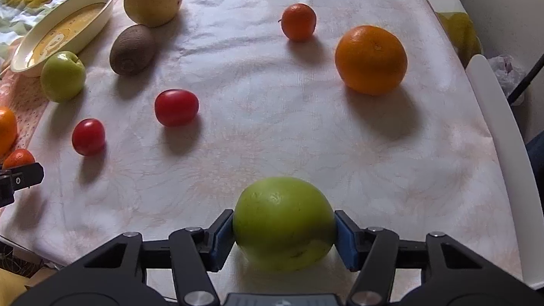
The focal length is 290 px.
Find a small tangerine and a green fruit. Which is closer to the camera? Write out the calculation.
Small tangerine: pixel (298, 21), depth: about 24.8 cm
Green fruit: pixel (283, 222), depth: about 11.4 cm
Depths: 11.4 < 24.8
Answer: green fruit
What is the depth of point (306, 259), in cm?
12.0
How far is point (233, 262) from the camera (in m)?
0.163
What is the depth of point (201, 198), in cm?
18.9
